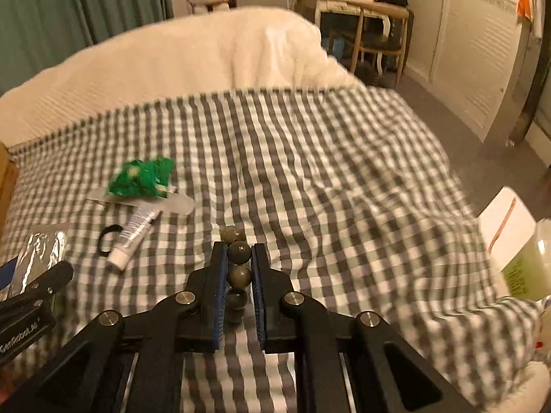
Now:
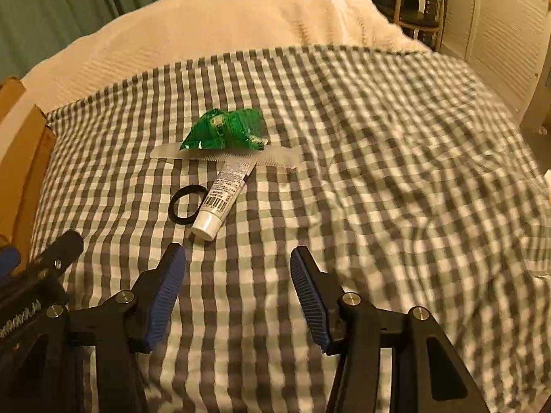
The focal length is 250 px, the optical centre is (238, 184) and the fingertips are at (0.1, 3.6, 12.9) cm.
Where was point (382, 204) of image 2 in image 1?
[265, 245]
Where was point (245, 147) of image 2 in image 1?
[153, 195]
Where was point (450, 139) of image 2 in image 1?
[355, 178]
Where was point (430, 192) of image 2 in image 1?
[313, 235]
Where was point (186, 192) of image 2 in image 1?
[109, 231]
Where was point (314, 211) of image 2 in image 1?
[199, 252]
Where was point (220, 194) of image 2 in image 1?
[128, 235]
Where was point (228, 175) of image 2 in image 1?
[138, 218]
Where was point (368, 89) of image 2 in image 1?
[279, 133]
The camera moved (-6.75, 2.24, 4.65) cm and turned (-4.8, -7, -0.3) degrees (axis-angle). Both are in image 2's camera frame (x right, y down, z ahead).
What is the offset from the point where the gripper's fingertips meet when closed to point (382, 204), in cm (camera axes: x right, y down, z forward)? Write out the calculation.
Same point in image 1: (265, 245)
Lens distortion: too large to triangulate
Depth ≈ 18.2 cm
Right of the camera ≈ 12.0 cm
Down from the camera ≈ 1.6 cm
From the fingertips = (right, down, depth) − fingertips = (12.0, 1.6, 18.2) − (0.1, 3.6, 12.9) = (11.9, -2.0, 5.3) cm
Would the fingertips close on that exact spot? no
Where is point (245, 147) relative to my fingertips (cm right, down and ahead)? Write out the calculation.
Same point in image 1: (153, 195)
Lens distortion: too large to triangulate
Depth ≈ 22.9 cm
Right of the camera = (x − centre x) × depth ÷ focal length = (245 − 238) × 22.9 ÷ 250 = 0.6 cm
Down from the camera = (y − centre y) × depth ÷ focal length = (147 − 184) × 22.9 ÷ 250 = -3.4 cm
From the fingertips = (right, down, depth) − fingertips = (0.6, -3.4, 22.9) − (0.1, 3.6, 12.9) = (0.5, -7.0, 10.0) cm
Would the fingertips close on that exact spot? no
